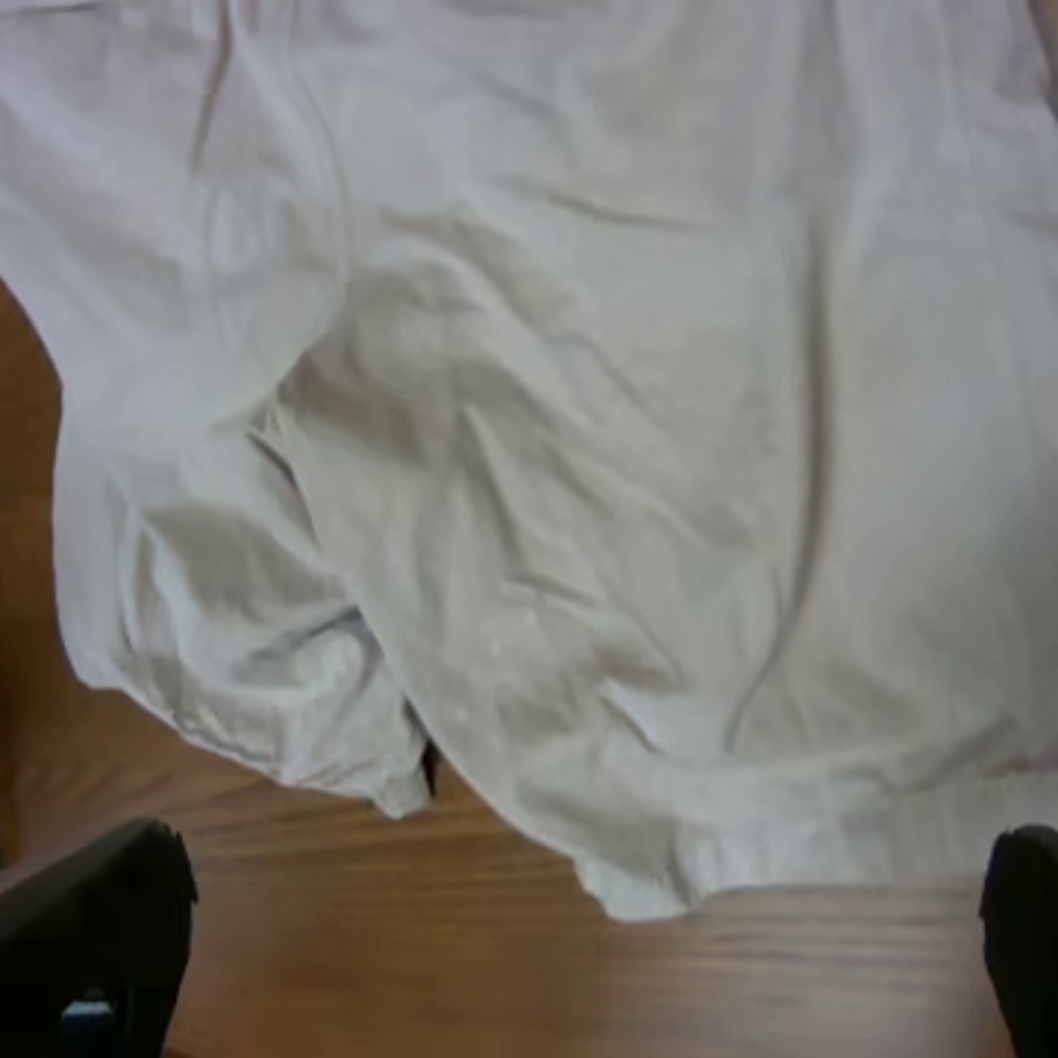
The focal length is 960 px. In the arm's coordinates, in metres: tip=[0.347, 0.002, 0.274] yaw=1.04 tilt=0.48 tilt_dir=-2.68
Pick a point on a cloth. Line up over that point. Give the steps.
Cloth: pixel (571, 310)
Spot straight below the gripper: (895, 497)
Offset right in the image ~ -0.132 m
Offset up in the image ~ 0.070 m
Image right, in the arm's axes = (cos(yaw), sin(yaw)) = (cos(1.04), sin(1.04)) = (0.506, 0.862)
Image up, in the arm's axes = (-sin(yaw), cos(yaw)) = (-0.862, 0.506)
Move = offset right * image right + offset up * image up = -0.132 * (0.506, 0.862) + 0.070 * (-0.862, 0.506) = (-0.127, -0.078) m
New position = tip + move = (0.347, 0.002) + (-0.127, -0.078) = (0.220, -0.076) m
Length of the move = sqrt((-0.127)**2 + (-0.078)**2) = 0.149 m
Lined up before moving (within 0.02 m)? 0.149 >= 0.02, so no
